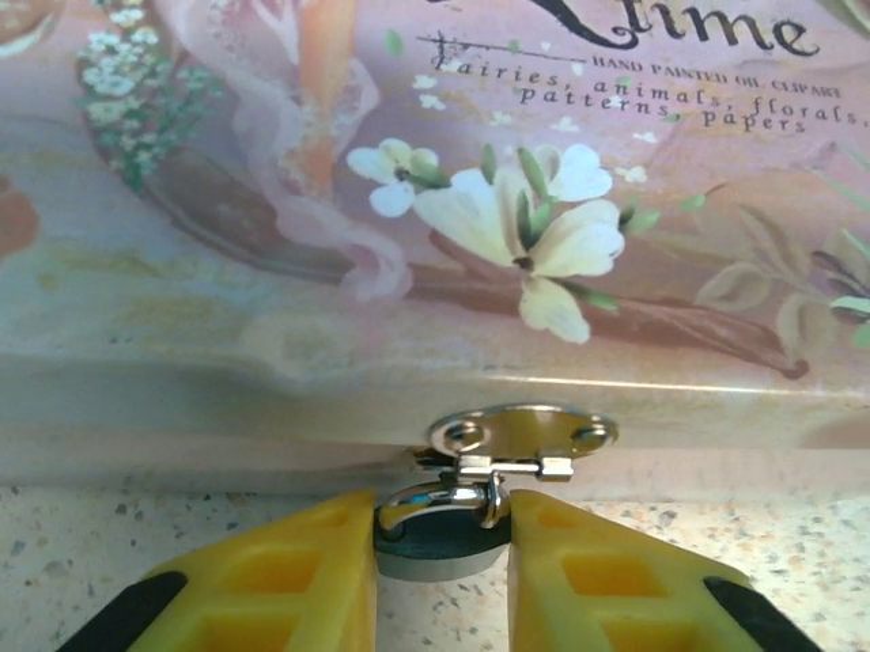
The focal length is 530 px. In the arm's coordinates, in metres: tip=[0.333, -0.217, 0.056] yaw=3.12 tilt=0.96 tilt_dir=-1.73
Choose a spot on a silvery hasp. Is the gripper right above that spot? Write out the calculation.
Silvery hasp: at (524, 438)
Going straight down, the gripper lands at: (442, 519)
Offset right in the image ≈ 0.005 m
Offset up in the image ≈ 0.006 m
Image right, in the arm's axes = (cos(yaw), sin(yaw)) = (cos(3.12), sin(3.12)) = (-1.000, 0.022)
Image up, in the arm's axes = (-sin(yaw), cos(yaw)) = (-0.022, -1.000)
Move = offset right × image right + offset up × image up = 0.005 × (-1.000, 0.022) + 0.006 × (-0.022, -1.000) = (-0.005, -0.006) m
Target = tip + move = (0.333, -0.217) + (-0.005, -0.006) = (0.328, -0.223) m
Length of the move = √((-0.005)² + (-0.006)²) = 0.008 m
Lined up (within 0.02 m)? 0.008 < 0.02, so yes
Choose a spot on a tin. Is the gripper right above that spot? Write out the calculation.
Tin: at (408, 204)
Going straight down, the gripper lands at: (442, 519)
Offset right in the image ≈ -0.012 m
Offset up in the image ≈ 0.034 m
Image right, in the arm's axes = (cos(yaw), sin(yaw)) = (cos(3.12), sin(3.12)) = (-1.000, 0.022)
Image up, in the arm's axes = (-sin(yaw), cos(yaw)) = (-0.022, -1.000)
Move = offset right × image right + offset up × image up = -0.012 × (-1.000, 0.022) + 0.034 × (-0.022, -1.000) = (0.011, -0.034) m
Target = tip + move = (0.333, -0.217) + (0.011, -0.034) = (0.344, -0.251) m
Length of the move = √(0.011² + (-0.034)²) = 0.036 m
Lined up (within 0.02 m)? 0.036 ≥ 0.02, so no
